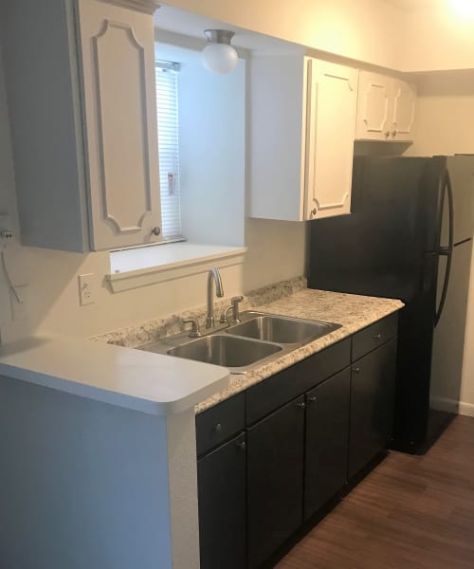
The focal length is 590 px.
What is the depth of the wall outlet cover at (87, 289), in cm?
216.4
